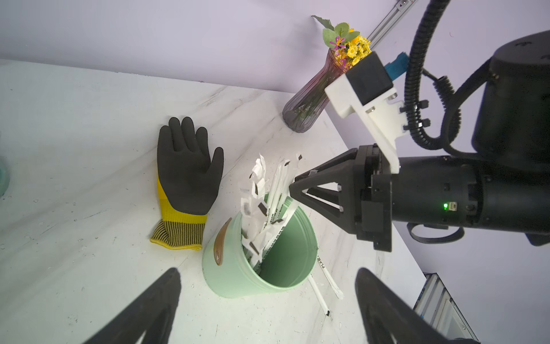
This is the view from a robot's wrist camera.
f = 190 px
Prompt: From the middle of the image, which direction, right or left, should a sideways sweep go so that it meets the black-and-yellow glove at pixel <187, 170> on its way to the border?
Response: left

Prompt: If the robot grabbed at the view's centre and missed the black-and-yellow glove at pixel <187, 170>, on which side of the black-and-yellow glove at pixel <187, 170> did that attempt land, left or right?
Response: right

